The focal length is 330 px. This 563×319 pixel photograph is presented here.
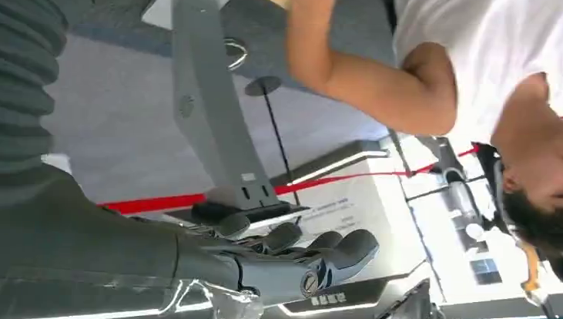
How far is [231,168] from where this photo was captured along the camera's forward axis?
45.77 inches

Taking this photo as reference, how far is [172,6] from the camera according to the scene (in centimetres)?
138.4

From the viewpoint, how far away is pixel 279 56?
2127 mm

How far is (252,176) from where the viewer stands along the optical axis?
1207mm

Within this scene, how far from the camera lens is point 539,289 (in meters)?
1.33

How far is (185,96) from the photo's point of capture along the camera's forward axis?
50.86 inches

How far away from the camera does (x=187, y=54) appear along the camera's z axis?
51.06 inches

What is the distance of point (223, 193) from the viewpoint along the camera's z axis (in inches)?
44.78

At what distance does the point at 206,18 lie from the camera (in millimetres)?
1433
